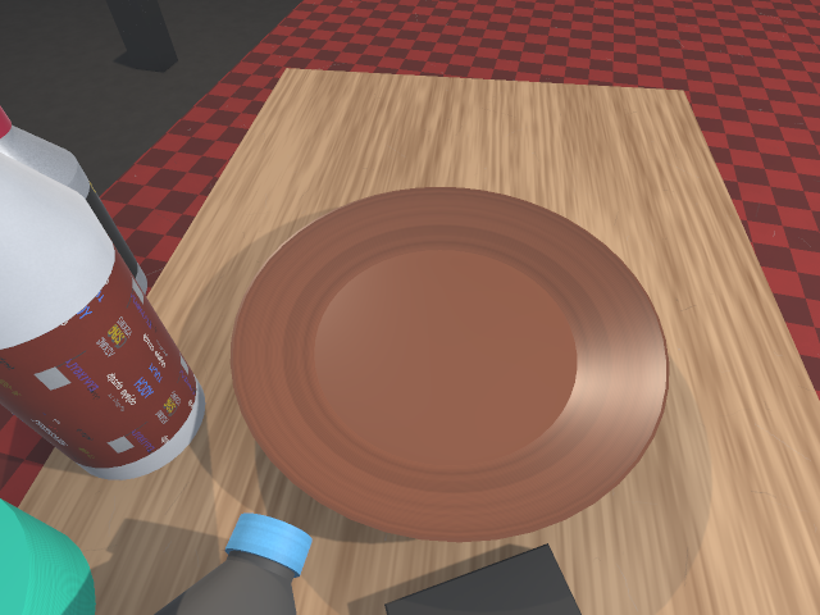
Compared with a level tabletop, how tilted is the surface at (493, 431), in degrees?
Roughly 0°.
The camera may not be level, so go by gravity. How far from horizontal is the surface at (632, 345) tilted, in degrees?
Roughly 29°.
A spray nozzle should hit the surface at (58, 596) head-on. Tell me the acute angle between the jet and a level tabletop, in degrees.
Roughly 0°.
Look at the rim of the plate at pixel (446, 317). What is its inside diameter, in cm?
Roughly 22.8cm.
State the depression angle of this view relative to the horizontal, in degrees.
Roughly 50°.
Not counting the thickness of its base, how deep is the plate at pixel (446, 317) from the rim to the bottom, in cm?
Roughly 2.2cm.
